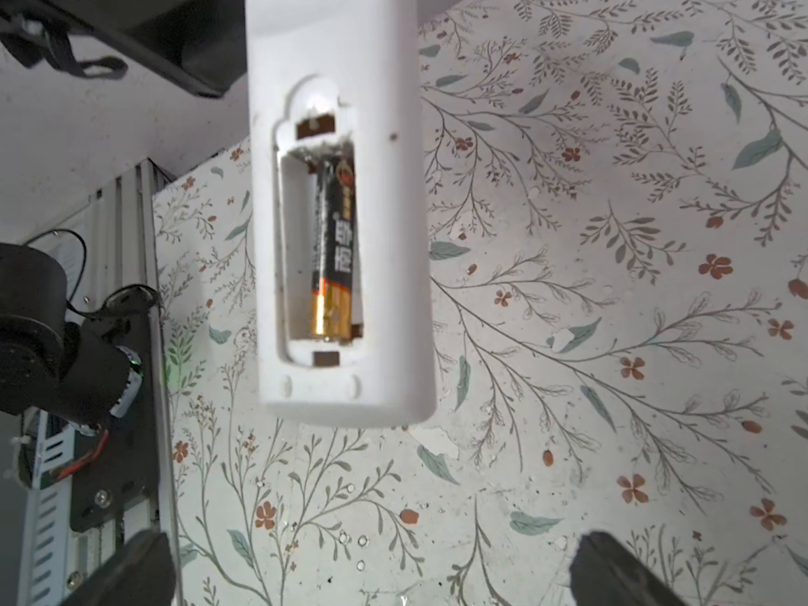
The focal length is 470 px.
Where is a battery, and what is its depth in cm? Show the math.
Location: (334, 193)
Edge pixels: (332, 146), (333, 341)
Size in pixels = sqrt((333 - 332)**2 + (341 - 146)**2) = 195 px
True size ~ 4.7 cm
Depth = focal length * true size / size in pixels = 470 * 4.7 / 195 = 11.3 cm
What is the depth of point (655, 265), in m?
0.292
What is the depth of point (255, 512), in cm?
30.6
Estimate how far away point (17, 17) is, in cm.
17.4
